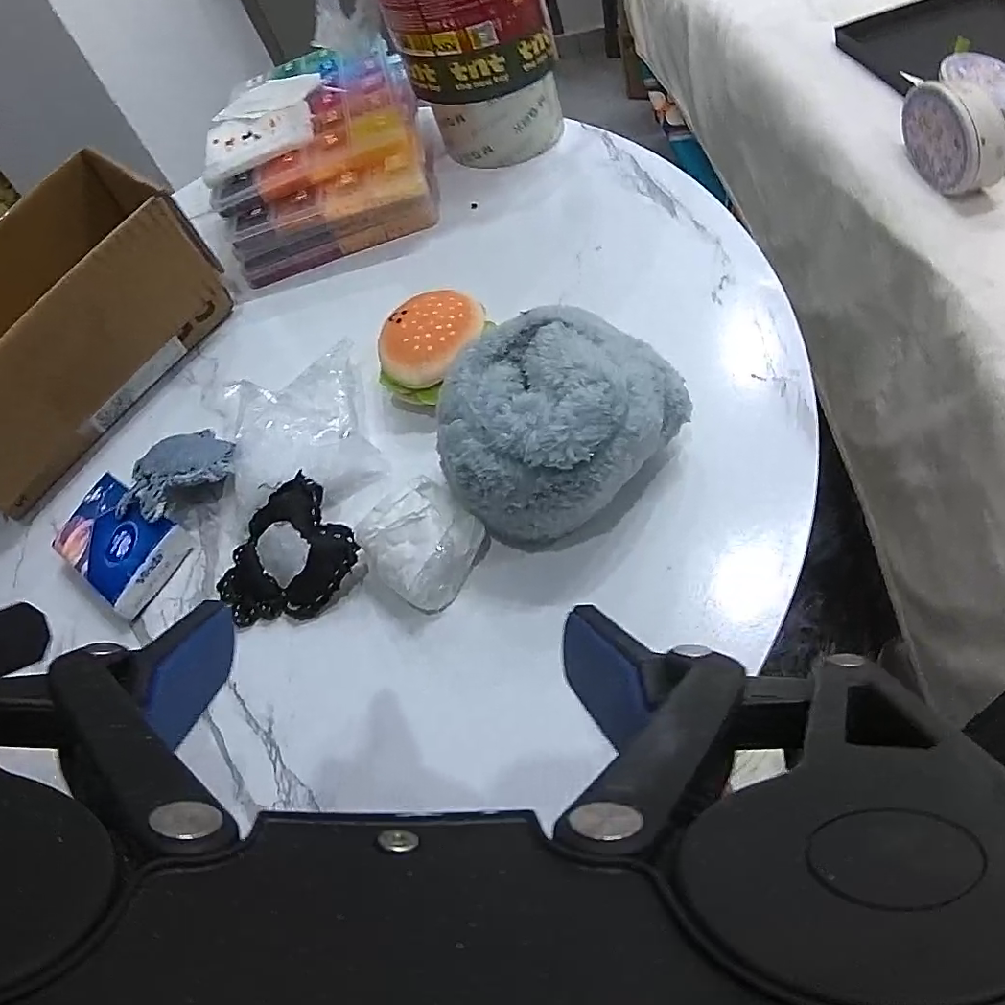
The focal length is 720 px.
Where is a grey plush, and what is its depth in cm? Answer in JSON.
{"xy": [550, 412], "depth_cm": 24.4}
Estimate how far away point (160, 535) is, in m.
0.331
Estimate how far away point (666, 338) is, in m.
0.325
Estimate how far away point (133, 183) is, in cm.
40.1
